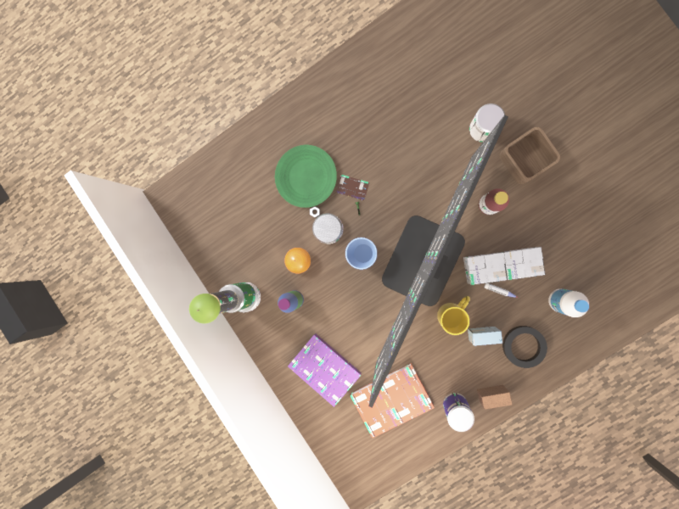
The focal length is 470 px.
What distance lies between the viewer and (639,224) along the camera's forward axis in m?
1.254

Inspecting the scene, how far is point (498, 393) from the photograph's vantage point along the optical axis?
1232mm

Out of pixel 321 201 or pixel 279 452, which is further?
pixel 321 201

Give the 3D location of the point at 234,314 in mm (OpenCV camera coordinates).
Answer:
(-309, 176, 1384)

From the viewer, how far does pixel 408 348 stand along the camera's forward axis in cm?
132.4

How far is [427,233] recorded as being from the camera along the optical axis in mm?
1309

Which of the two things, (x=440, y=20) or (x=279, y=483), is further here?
(x=440, y=20)

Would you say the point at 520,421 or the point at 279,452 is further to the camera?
the point at 520,421

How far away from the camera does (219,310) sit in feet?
3.506

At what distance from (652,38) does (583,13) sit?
0.621ft

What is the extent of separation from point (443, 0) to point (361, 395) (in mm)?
1129

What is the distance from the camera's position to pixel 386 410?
130.6 centimetres

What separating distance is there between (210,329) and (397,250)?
55.4cm

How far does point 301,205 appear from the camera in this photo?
4.387 ft

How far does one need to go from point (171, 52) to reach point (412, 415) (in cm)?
206.5

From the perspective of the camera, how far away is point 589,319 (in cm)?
126.8

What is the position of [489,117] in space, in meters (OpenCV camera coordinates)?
(0.380, -0.348, 1.192)
